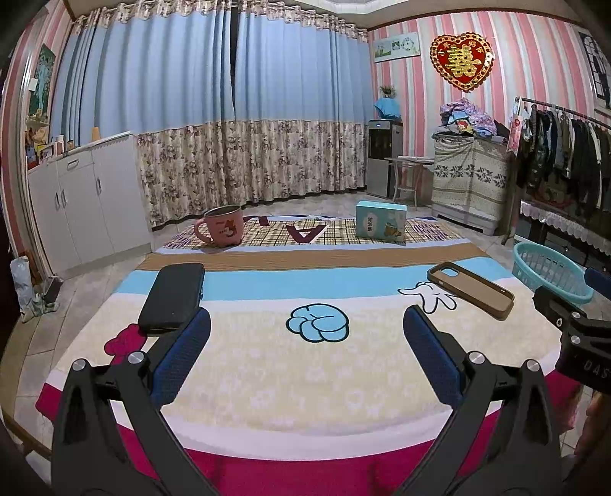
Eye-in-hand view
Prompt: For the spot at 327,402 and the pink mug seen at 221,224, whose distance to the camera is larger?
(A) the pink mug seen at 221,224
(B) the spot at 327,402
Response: A

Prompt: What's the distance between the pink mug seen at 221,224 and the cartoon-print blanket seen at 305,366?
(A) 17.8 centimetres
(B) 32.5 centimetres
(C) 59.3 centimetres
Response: B

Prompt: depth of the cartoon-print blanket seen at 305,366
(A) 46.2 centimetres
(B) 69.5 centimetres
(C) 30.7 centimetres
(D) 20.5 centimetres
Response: D

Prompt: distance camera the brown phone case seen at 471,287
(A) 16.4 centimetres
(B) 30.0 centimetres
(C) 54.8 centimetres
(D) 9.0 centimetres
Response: B

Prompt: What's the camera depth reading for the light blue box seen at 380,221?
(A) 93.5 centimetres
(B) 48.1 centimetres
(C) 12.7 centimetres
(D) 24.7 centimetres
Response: B

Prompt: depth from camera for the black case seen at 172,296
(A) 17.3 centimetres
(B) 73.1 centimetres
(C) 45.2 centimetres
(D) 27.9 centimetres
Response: D

